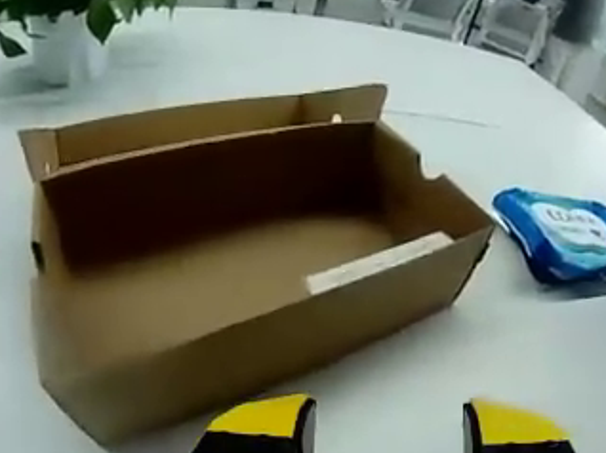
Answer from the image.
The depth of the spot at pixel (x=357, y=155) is 0.359 m.
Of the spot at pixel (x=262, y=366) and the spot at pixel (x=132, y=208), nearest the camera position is the spot at pixel (x=262, y=366).
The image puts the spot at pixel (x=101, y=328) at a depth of 0.257 m.
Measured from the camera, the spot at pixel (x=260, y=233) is 0.349 m away.
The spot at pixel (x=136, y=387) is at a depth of 0.174 m.
